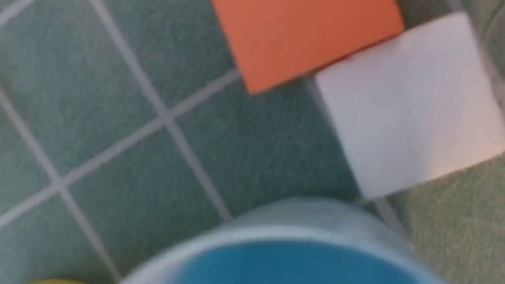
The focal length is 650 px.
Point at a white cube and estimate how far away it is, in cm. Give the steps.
Position in the image: (413, 110)
Opposite edges: (339, 137), (488, 79)
Size in pixels = √((488 - 339)² + (137 - 79)²) = 160 px
True size ≈ 3.6 cm
Depth = focal length · true size / size in pixels = 650 · 3.6 / 160 = 14.6 cm
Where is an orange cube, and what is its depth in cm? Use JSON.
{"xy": [296, 12], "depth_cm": 14.6}
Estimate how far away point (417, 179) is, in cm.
15.6
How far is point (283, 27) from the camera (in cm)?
14.7
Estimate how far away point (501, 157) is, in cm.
17.6
